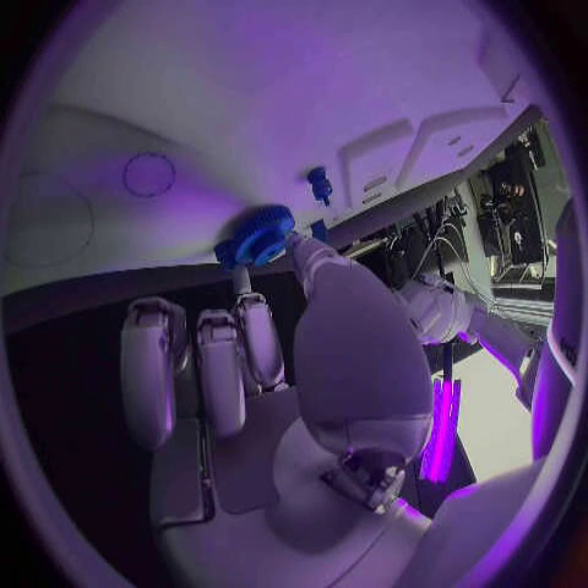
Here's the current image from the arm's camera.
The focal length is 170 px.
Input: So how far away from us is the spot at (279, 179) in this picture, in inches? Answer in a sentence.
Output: The spot at (279, 179) sits 3.9 in from the camera.
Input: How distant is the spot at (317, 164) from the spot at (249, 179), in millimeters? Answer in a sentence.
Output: In the real scene, the spot at (249, 179) and the spot at (317, 164) are separated by 47 mm, point to point.
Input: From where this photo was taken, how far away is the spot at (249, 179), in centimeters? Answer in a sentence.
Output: The camera is separated from the spot at (249, 179) by 8.7 cm.
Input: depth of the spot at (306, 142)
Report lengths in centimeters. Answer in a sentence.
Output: From the viewpoint of this photo, the spot at (306, 142) is 7.5 cm away.
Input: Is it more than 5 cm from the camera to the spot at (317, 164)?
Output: yep
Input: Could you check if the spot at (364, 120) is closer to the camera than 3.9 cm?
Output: nope
